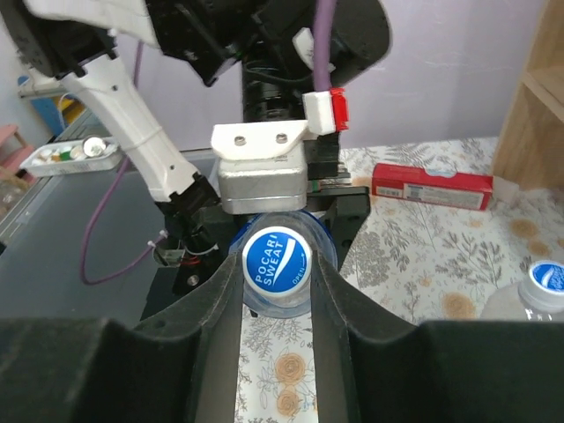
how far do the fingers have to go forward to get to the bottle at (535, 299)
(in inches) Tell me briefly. The bottle at (535, 299): 1.3 inches.
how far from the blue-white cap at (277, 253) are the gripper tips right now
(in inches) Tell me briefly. approx 0.5 inches
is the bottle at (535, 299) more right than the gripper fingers Yes.
